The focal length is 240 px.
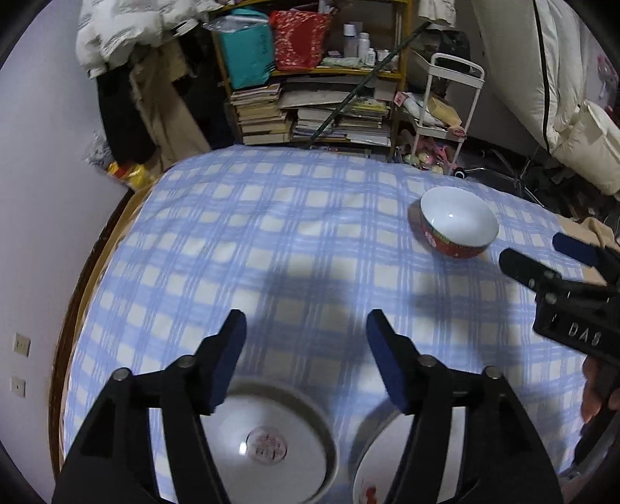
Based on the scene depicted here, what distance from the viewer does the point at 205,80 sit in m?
0.750

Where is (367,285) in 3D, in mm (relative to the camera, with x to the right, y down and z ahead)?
(66, 36, 255)

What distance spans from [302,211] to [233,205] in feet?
0.340

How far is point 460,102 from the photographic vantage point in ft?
2.826

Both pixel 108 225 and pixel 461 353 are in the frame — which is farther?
pixel 108 225

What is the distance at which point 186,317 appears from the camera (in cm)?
24.7

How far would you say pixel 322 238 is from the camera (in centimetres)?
29.4

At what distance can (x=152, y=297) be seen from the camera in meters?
0.263

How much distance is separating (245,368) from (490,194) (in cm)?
47.4

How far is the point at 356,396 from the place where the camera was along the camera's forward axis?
20.1 cm

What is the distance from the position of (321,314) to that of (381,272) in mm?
84

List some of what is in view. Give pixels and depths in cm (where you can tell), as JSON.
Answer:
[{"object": "blue checked tablecloth", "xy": [294, 233], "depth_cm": 30.2}, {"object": "white trolley", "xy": [438, 133], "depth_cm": 65.4}, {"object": "wall", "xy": [47, 193]}, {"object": "red seal", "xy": [266, 446]}]

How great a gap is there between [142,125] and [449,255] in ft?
3.402

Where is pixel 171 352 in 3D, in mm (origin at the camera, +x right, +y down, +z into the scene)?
(-156, 115, 226)

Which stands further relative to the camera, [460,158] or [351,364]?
[460,158]

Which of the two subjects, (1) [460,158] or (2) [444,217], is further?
(1) [460,158]

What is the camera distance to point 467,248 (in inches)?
8.60

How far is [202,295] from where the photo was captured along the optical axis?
260 millimetres
